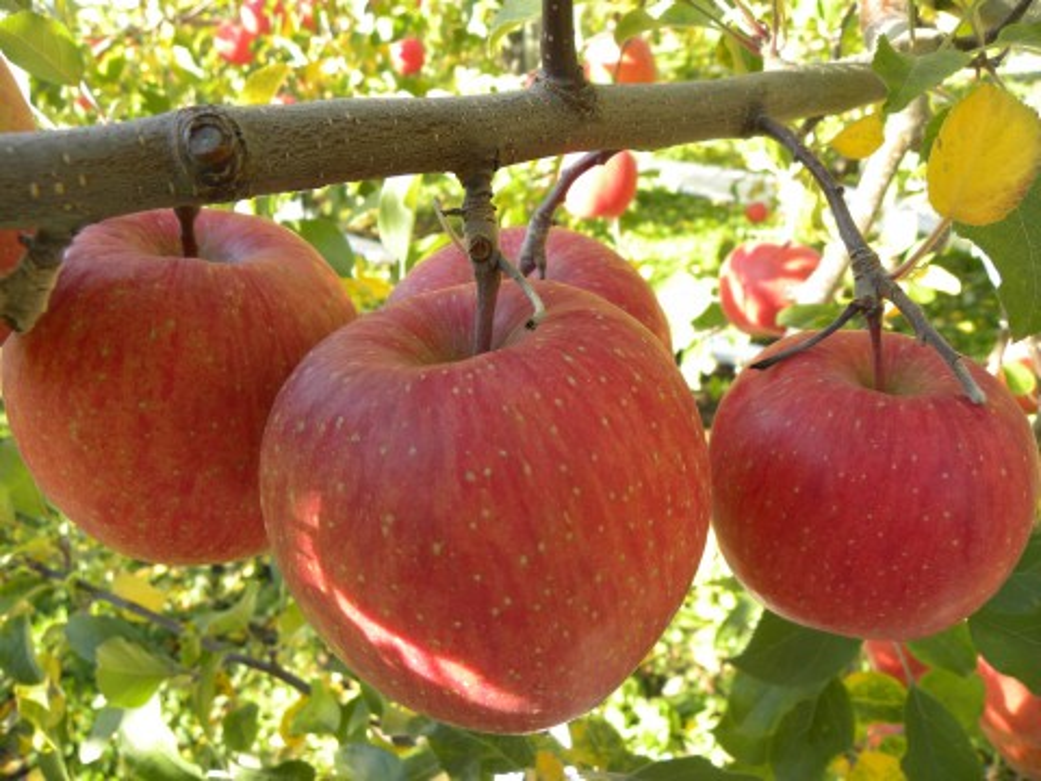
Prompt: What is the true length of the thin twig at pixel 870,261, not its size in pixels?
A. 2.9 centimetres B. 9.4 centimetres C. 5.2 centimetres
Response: B. 9.4 centimetres

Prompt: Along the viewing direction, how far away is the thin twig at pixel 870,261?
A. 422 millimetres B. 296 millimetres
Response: A. 422 millimetres

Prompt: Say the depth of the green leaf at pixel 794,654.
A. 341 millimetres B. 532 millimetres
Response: B. 532 millimetres

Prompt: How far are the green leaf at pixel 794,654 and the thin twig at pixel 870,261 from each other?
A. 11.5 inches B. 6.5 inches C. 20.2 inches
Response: B. 6.5 inches

